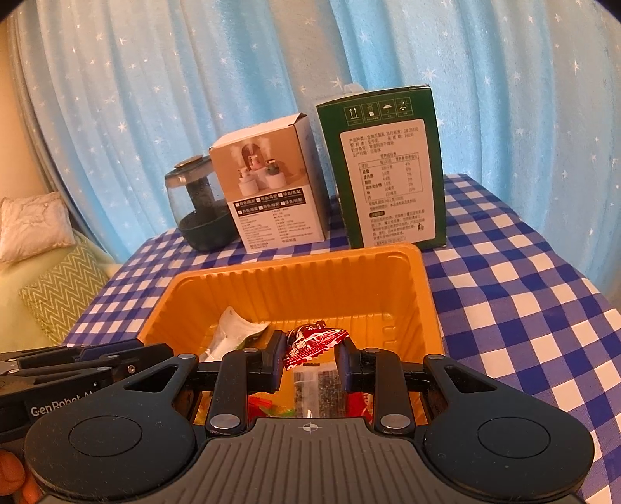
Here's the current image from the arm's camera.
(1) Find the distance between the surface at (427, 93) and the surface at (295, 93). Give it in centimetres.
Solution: ~35.3 cm
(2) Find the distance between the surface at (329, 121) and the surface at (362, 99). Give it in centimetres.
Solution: ~4.2 cm
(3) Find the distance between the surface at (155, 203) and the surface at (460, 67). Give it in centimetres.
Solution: ~99.5 cm
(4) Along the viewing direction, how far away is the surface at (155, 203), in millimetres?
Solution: ~913 mm
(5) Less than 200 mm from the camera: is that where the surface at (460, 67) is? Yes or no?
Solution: No
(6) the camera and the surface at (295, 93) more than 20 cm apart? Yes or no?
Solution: Yes
